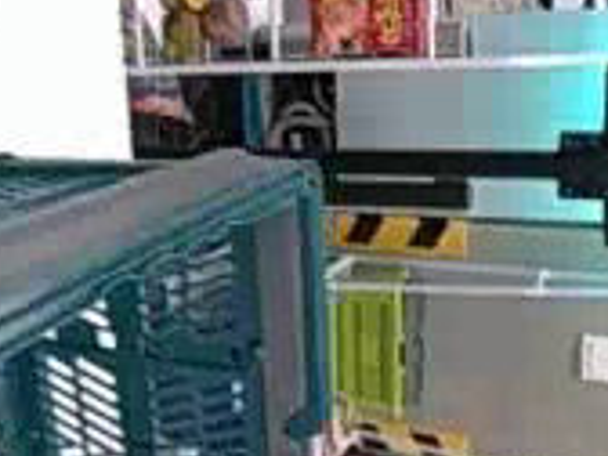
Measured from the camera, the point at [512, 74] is 2071 mm away.
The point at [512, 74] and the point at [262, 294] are 1746 mm apart.
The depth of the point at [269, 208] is 395 mm.
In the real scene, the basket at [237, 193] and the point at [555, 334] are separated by 1956 mm, point to point.
